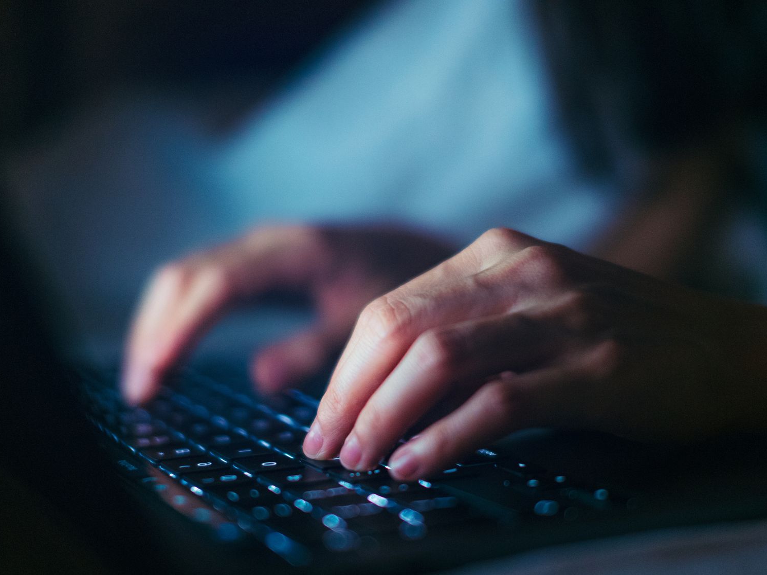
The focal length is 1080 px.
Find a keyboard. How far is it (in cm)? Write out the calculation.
Position in the image: (314, 496)
Edge pixels: (89, 417), (622, 512)
Size in pixels = √((622 - 89)² + (512 - 417)²) = 541 px
Real size ≈ 19.0 cm
Distance = focal length × real size / size in pixels = 1080 × 19.0 / 541 = 37.9 cm
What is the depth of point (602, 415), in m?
0.434
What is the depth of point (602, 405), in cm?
43.1
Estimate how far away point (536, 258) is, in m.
0.461
